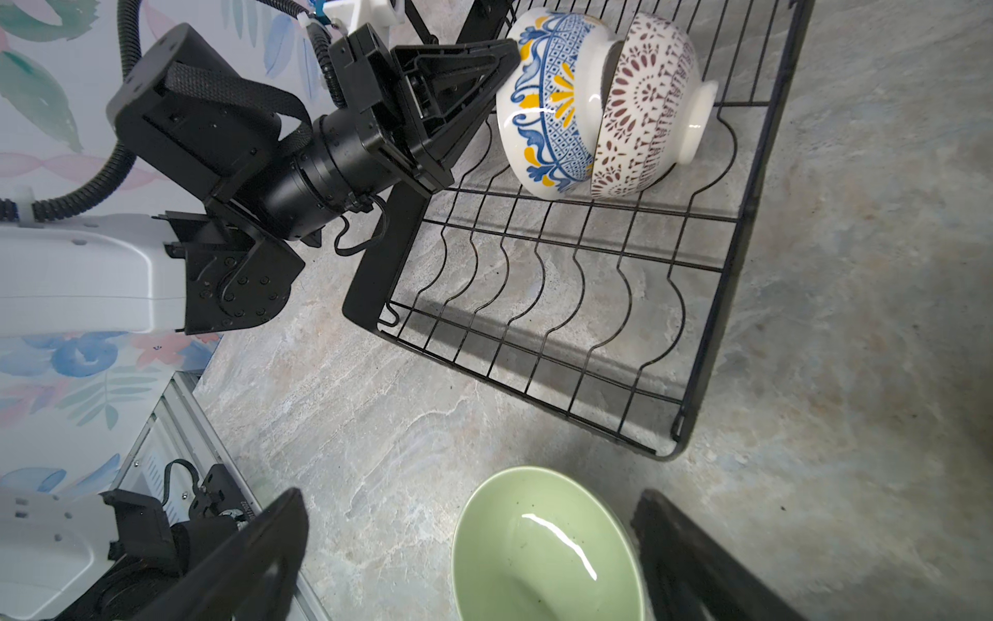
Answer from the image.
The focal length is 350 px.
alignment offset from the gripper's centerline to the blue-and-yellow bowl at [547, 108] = 4.5 cm right / 9.6 cm up
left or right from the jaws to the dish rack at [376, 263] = left
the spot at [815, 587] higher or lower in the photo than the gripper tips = lower
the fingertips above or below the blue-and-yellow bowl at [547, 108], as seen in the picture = below
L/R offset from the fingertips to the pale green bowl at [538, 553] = 4.7 cm right
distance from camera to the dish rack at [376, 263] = 36.7 cm
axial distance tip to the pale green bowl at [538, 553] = 9.7 cm
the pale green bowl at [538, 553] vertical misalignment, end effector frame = 18.5 cm down
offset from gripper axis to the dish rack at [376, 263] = 10.6 cm left / 3.5 cm down
